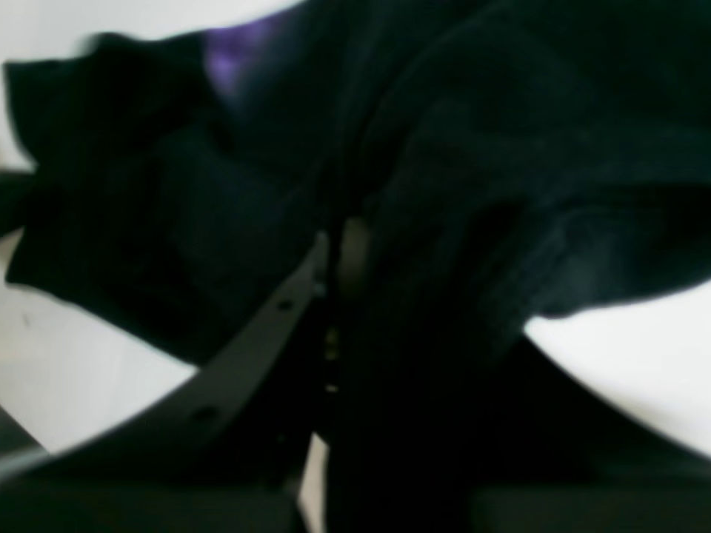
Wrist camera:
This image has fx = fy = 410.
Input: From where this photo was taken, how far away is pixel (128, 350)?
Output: 0.287 meters
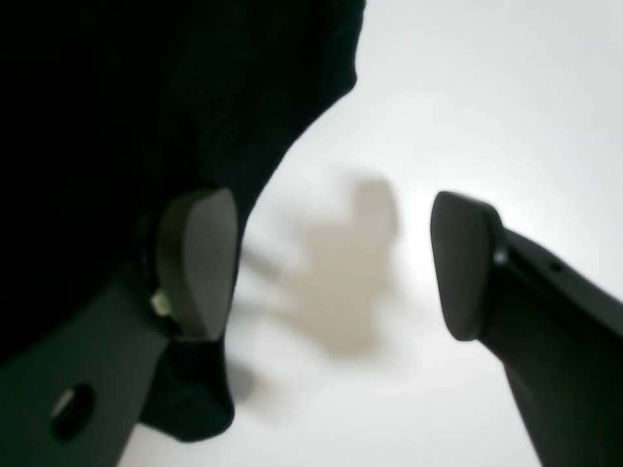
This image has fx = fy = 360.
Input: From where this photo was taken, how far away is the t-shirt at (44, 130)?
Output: 0.112 meters
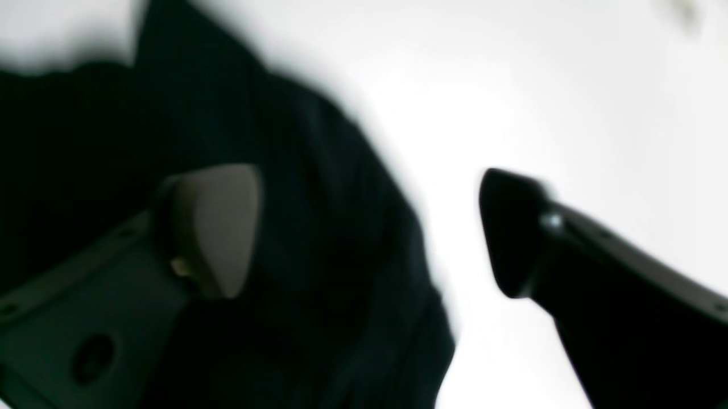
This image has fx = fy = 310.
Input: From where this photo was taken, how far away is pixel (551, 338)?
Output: 0.198 meters
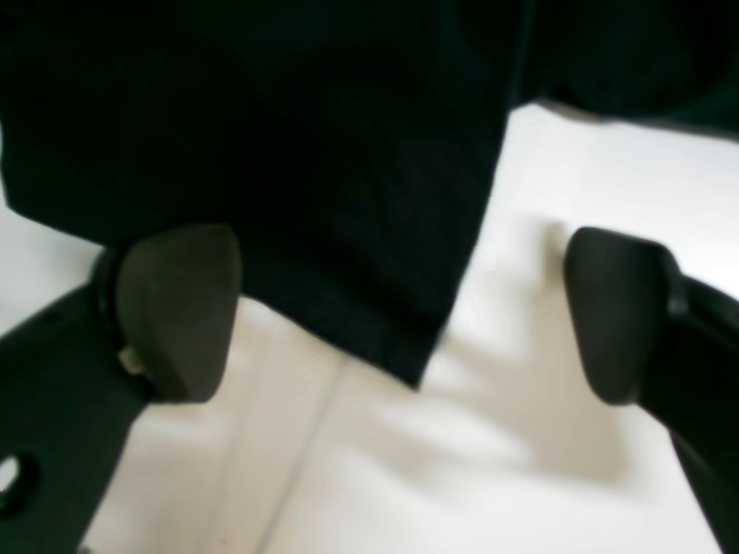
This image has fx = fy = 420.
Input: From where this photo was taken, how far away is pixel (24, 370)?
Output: 0.055 meters
